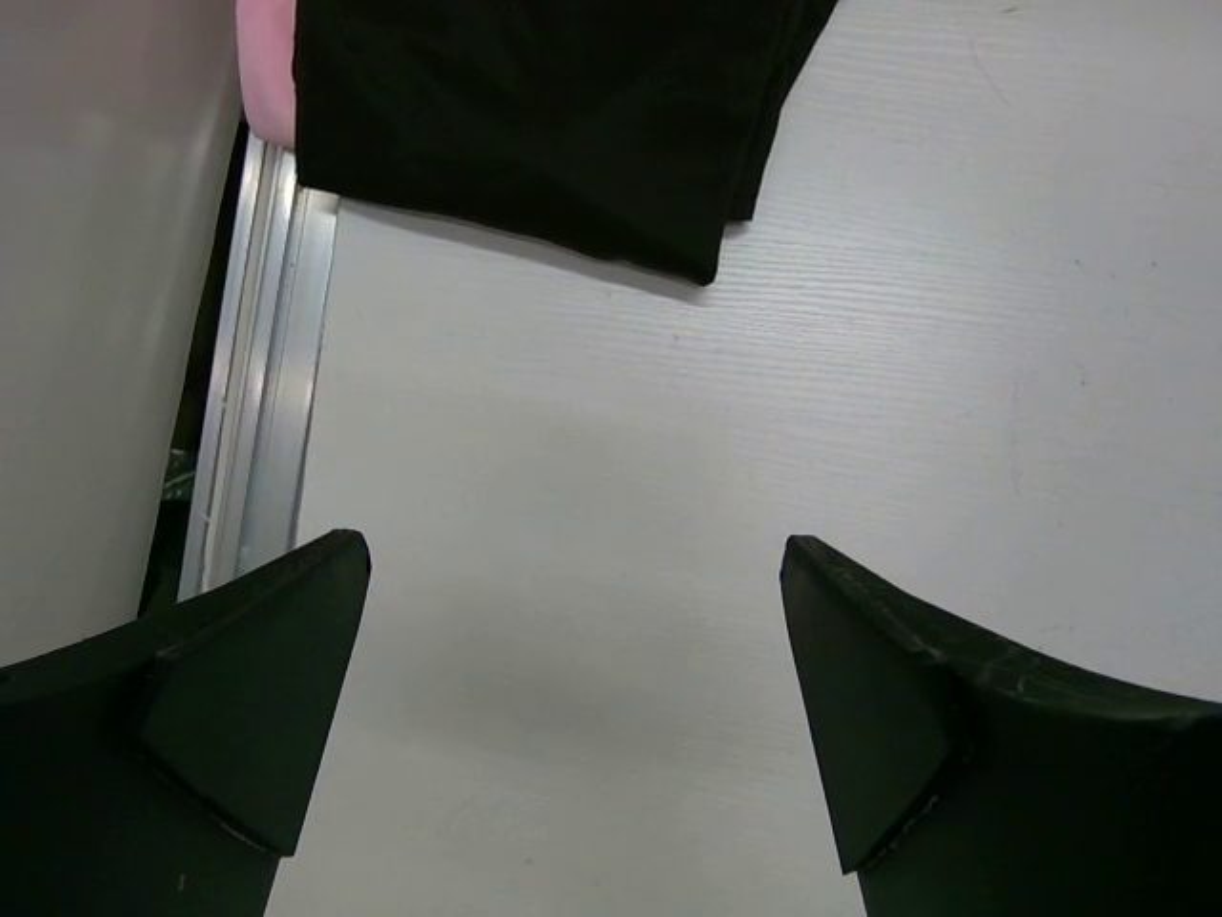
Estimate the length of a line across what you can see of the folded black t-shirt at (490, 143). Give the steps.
True size ≈ 26.5 cm
Edge pixels: (275, 143), (772, 143)
Apparent size = 772 - 275 = 497 px
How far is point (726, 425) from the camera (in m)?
0.39
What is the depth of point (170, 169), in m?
0.40
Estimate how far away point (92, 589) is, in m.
0.42
